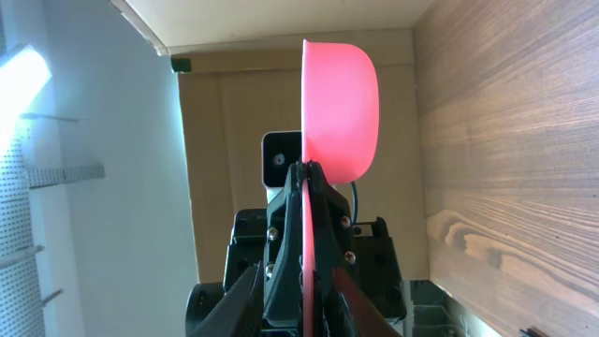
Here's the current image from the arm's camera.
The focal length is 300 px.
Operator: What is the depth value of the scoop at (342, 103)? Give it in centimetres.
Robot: 12.9 centimetres
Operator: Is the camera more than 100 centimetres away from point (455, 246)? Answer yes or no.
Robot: No
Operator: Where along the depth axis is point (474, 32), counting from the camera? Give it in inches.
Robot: 25.2 inches
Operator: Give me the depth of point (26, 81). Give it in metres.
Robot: 1.588 metres
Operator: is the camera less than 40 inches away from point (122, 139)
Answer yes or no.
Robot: No
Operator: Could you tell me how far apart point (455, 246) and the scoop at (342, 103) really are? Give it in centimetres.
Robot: 80.3 centimetres
